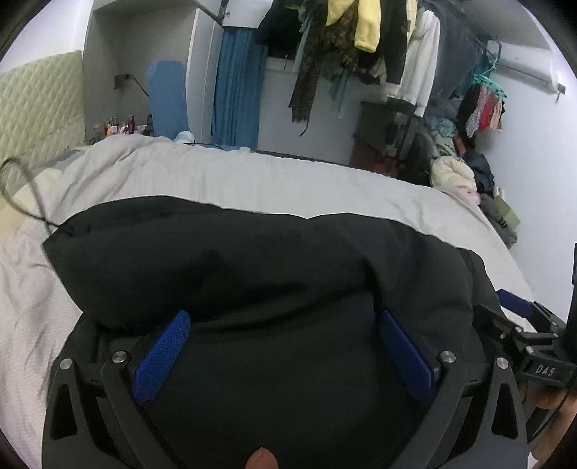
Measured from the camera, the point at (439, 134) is 1.5m away.
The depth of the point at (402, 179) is 1.8m.
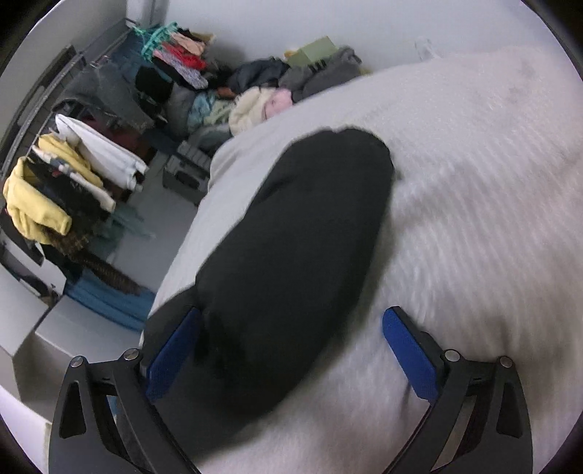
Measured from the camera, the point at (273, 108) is 1.1m away.
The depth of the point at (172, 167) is 1.3m.
